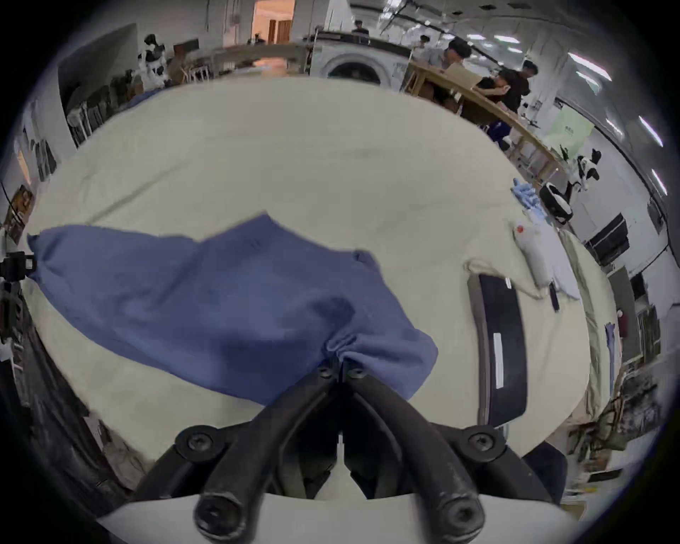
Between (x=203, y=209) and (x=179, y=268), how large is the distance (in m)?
0.077

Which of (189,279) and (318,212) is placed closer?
(189,279)

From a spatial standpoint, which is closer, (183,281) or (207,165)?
(183,281)

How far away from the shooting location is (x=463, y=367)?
146mm

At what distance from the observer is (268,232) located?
0.148 m

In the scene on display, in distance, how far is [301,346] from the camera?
112 millimetres

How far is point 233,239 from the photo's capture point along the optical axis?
0.468ft

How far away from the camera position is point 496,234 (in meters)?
0.243

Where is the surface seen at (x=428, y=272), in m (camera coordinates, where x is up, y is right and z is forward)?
(0.000, 0.087, 0.185)

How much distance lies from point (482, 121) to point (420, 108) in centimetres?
173.7

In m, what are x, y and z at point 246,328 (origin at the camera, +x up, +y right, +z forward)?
(-0.035, -0.058, 0.113)

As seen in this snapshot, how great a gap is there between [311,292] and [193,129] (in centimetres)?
39.5

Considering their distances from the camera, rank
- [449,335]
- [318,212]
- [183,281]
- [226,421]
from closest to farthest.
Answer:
[226,421]
[183,281]
[449,335]
[318,212]

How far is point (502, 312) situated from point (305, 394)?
21.3 cm

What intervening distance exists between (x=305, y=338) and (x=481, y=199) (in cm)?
35.1

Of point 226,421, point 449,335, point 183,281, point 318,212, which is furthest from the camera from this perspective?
point 318,212

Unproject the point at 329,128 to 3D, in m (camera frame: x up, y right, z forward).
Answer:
(0.243, -0.017, 0.285)

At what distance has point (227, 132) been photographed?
0.245 m

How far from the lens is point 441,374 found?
0.141 meters

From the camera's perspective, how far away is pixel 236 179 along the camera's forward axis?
0.196m

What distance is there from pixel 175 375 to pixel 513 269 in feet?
1.293

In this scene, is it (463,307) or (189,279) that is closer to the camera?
(189,279)

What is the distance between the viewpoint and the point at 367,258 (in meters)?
0.171
